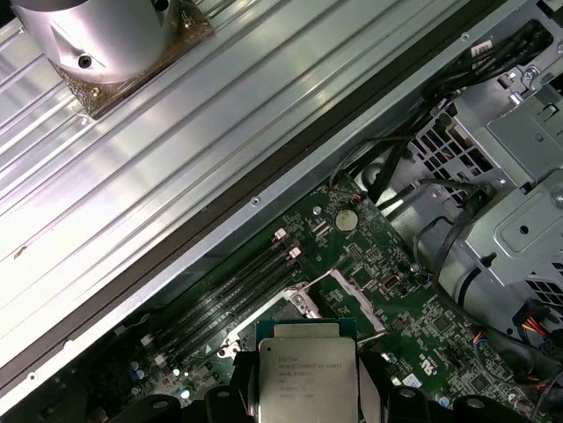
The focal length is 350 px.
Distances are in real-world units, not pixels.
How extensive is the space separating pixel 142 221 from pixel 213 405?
28.6 cm

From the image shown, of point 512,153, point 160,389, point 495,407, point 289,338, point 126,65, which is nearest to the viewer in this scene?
point 495,407

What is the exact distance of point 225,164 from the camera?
0.36m

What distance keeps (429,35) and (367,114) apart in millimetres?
54

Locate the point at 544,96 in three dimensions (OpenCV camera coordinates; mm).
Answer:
(185, -84, 242)

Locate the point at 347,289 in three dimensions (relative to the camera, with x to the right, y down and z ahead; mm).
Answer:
(50, 55, 263)

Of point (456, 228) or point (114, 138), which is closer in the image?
point (456, 228)

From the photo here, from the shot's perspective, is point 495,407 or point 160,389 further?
point 160,389

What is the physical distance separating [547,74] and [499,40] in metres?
0.05

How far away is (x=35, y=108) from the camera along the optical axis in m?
0.37

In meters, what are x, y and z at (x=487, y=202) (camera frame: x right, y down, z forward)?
(0.149, -0.010, 0.249)

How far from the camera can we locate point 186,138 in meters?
0.36

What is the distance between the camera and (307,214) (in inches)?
12.64

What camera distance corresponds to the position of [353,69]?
36.2 centimetres

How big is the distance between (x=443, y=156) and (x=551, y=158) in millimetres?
74

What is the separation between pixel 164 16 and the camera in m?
0.34

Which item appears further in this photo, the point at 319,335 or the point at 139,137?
the point at 139,137

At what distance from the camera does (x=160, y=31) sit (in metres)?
0.34

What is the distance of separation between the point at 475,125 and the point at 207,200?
24.5cm

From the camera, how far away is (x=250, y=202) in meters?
0.17

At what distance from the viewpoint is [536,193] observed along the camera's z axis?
233 mm

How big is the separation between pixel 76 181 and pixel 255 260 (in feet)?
0.69

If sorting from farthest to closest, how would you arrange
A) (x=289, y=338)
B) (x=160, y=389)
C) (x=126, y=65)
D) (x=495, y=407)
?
(x=126, y=65), (x=160, y=389), (x=289, y=338), (x=495, y=407)
